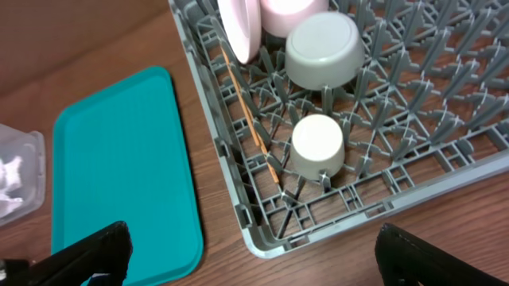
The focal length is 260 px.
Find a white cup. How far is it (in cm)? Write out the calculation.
Location: (316, 150)
Edges: (291, 147), (343, 147)
Span in the image = 343 − 291 = 52 px
Actual span ≈ 5.8 cm
Depth = focal length × actual span ÷ span in the image = 260 × 5.8 ÷ 52 = 29.0 cm
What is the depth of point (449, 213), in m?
0.333
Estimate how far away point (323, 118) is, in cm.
29.9
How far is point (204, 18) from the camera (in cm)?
52.8
